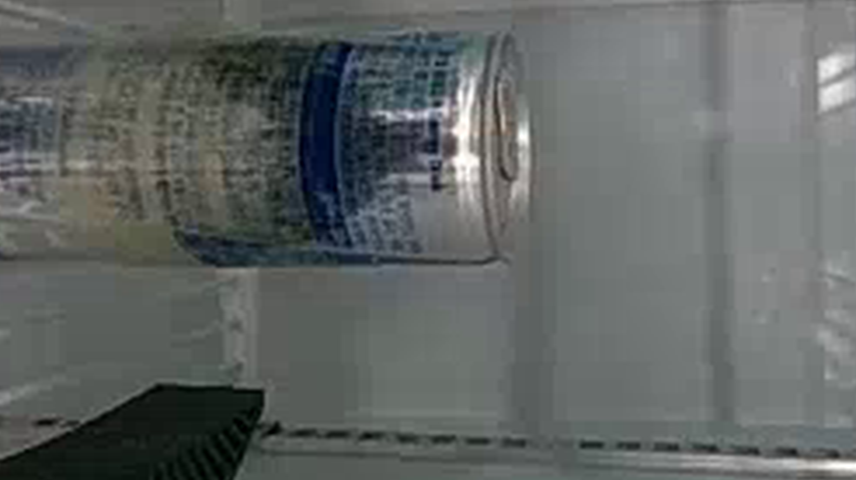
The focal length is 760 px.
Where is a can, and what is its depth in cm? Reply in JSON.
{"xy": [252, 151], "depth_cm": 14.9}
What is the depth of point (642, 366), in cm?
31.1
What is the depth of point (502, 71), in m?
0.153
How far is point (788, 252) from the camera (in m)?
0.307
